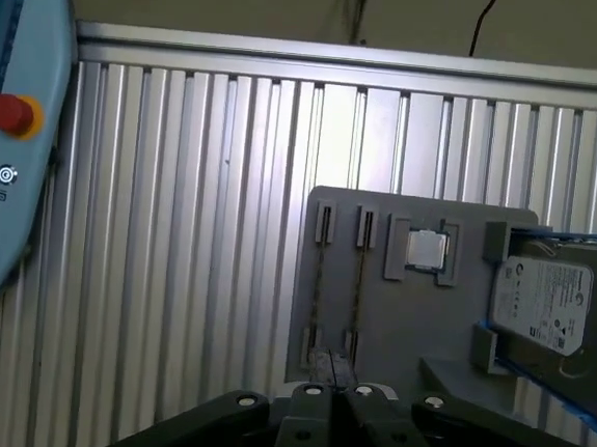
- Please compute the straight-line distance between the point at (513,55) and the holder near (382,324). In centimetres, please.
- 96.8 cm.
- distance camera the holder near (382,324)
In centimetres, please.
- 36.7 cm.
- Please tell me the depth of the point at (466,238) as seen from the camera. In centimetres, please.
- 36.5 cm.
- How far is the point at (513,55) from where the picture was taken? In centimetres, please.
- 103.8 cm.
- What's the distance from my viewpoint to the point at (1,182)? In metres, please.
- 0.341 m.
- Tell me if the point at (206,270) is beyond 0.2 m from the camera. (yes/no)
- Yes.
